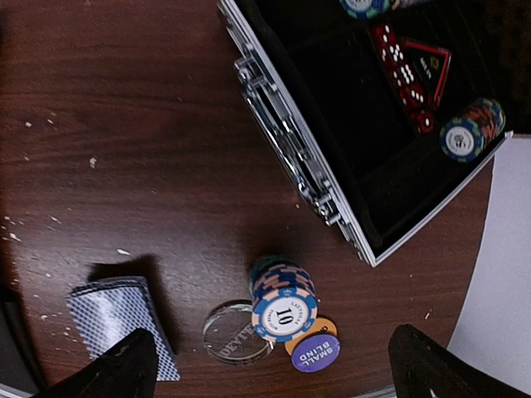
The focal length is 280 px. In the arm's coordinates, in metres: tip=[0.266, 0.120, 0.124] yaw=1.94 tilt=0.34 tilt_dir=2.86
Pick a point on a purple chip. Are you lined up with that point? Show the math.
Purple chip: at (316, 352)
Where the gripper would land: (239, 251)
Error right in the picture ≈ 0.063 m
Error up in the picture ≈ -0.106 m
Picture right, in the arm's axes = (cos(yaw), sin(yaw)) = (cos(1.94), sin(1.94)) = (-0.361, 0.933)
Picture up, in the arm's axes = (-sin(yaw), cos(yaw)) = (-0.933, -0.361)
Move = error right × picture right + error up × picture up = 0.063 × (-0.361, 0.933) + (-0.106) × (-0.933, -0.361) = (0.076, 0.097) m
Target = tip + move = (0.266, 0.120) + (0.076, 0.097) = (0.342, 0.217) m
Length of the move = √(0.076² + 0.097²) = 0.123 m
Lined up (within 0.02 m)? 0.123 ≥ 0.02, so no
